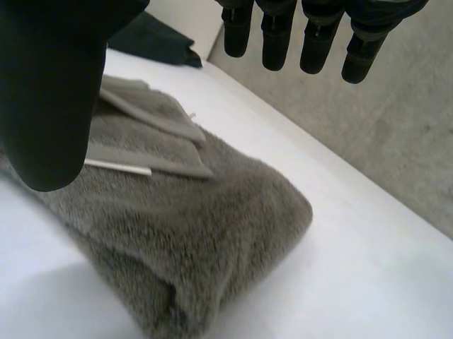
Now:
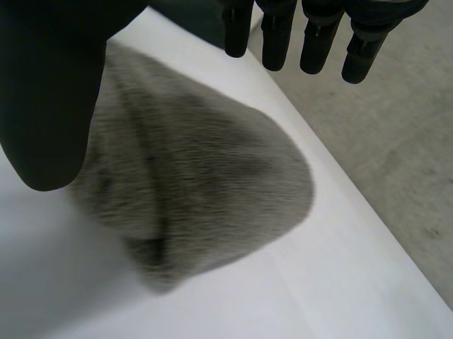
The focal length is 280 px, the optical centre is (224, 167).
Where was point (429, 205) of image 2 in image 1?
[437, 164]
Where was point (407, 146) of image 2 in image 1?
[393, 109]
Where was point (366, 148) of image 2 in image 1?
[352, 124]
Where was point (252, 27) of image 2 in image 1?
[211, 43]
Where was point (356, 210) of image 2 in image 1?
[352, 188]
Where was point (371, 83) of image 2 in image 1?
[337, 58]
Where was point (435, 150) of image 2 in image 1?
[424, 104]
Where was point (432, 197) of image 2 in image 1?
[437, 155]
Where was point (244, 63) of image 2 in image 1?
[204, 75]
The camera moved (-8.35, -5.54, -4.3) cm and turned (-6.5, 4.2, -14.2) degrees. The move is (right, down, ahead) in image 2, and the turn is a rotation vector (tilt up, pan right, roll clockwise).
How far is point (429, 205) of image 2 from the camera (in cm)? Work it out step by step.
In image 1: (437, 164)
Lens distortion: small
Corrected for the turn = (437, 164) rotated by (6.5, -4.2, 14.2) degrees = (404, 181)
Parallax in x = 404 − 429 = -25 px
Pixels from centre = 404 − 224 = 180 px
Depth = (focal length × move right − pixels from centre × move ahead) / parallax = (280 × (-8.35) − 180 × (-4.3)) / (-25) = (-2338 − (-774)) / (-25) = -1564 / (-25) = 62.6 cm
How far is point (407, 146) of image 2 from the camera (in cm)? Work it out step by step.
In image 1: (393, 109)
Lens distortion: small
Corrected for the turn = (393, 109) rotated by (6.5, -4.2, 14.2) degrees = (382, 119)
Parallax in y = 119 − 146 = -27 px
Pixels from centre = 119 − 167 = -48 px
Depth = (focal length × move down − pixels from centre × move ahead) / parallax = (280 × (-5.54) − (-48) × (-4.3)) / (-27) = (-1551.2 − 206.4) / (-27) = -1757.6 / (-27) = 65.1 cm
